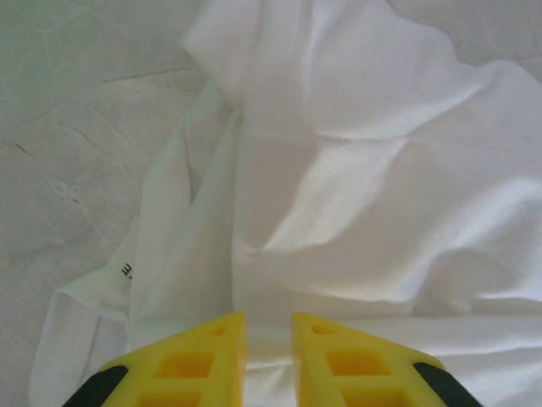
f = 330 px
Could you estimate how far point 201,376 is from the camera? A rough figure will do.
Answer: Roughly 0.07 m.
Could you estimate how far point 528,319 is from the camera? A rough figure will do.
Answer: Roughly 0.12 m.
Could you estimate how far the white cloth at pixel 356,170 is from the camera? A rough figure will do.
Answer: Roughly 0.11 m.
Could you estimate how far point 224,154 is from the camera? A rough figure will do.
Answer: Roughly 0.12 m.
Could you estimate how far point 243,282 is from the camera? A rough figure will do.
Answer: Roughly 0.11 m.
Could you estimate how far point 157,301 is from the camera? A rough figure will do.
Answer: Roughly 0.11 m.
